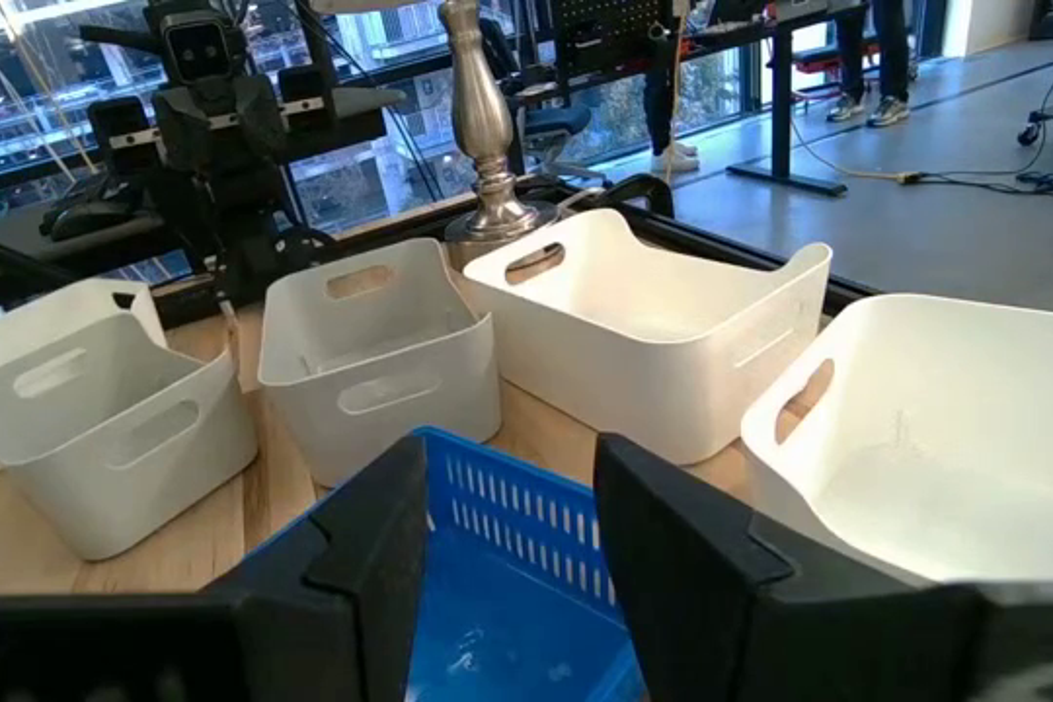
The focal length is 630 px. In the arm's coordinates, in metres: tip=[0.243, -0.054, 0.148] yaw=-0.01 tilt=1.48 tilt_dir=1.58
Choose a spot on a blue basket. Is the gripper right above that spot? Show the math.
Blue basket: pixel (519, 636)
Where the gripper would land: below the image
Gap right in the image ≈ -0.018 m
Gap up in the image ≈ 0.099 m
Image right, in the arm's axes = (cos(yaw), sin(yaw)) = (cos(-0.01), sin(-0.01)) = (1.000, -0.010)
Image up, in the arm's axes = (-sin(yaw), cos(yaw)) = (0.010, 1.000)
Move = gap right × image right + gap up × image up = -0.018 × (1.000, -0.010) + 0.099 × (0.010, 1.000) = (-0.017, 0.099) m
Goal = tip + move = (0.243, -0.054) + (-0.017, 0.099) = (0.226, 0.045) m
Distance to move = √((-0.017)² + 0.099²) = 0.100 m
Lined up (within 0.02 m)? 0.100 ≥ 0.02, so no
